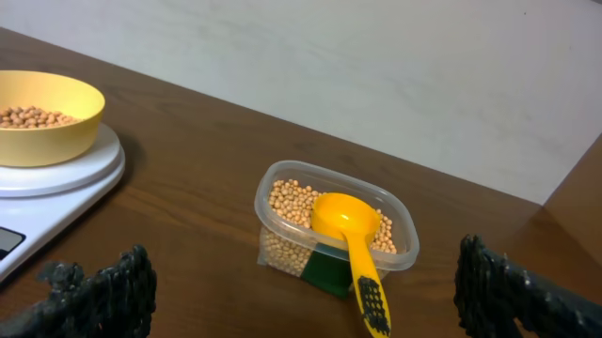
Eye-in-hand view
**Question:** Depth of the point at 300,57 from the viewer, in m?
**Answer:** about 0.551 metres

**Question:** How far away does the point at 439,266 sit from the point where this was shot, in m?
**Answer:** about 0.380 metres

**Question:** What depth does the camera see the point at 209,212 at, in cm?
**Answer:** about 33.7 centimetres

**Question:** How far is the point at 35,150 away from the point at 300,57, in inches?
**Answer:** about 16.5 inches

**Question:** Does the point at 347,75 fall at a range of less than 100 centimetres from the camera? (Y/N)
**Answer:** Y

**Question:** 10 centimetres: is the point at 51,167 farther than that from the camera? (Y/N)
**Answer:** Y

